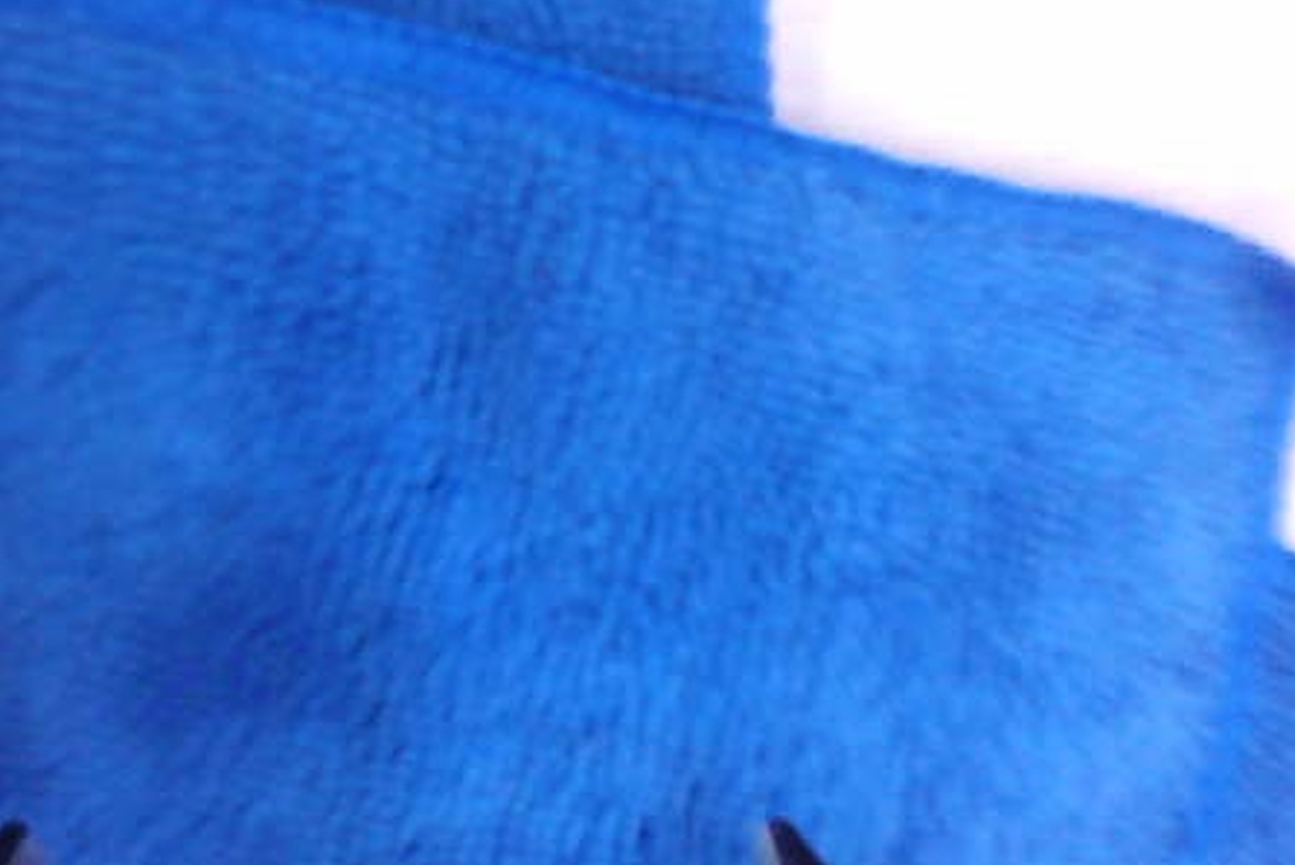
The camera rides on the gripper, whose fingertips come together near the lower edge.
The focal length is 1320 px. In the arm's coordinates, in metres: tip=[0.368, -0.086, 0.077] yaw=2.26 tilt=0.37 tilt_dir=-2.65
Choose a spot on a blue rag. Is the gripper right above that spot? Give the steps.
Blue rag: at (324, 449)
Where the gripper would land: (410, 688)
Error right in the image ≈ -0.008 m
Error up in the image ≈ 0.022 m
Image right, in the arm's axes = (cos(yaw), sin(yaw)) = (cos(2.26), sin(2.26)) = (-0.636, 0.772)
Image up, in the arm's axes = (-sin(yaw), cos(yaw)) = (-0.772, -0.636)
Move = error right · image right + error up · image up = -0.008 · (-0.636, 0.772) + 0.022 · (-0.772, -0.636) = (-0.012, -0.020) m
Target = tip + move = (0.368, -0.086) + (-0.012, -0.020) = (0.356, -0.106) m
Length of the move = √((-0.012)² + (-0.020)²) = 0.023 m
Lined up (within 0.02 m)? 0.023 ≥ 0.02, so no
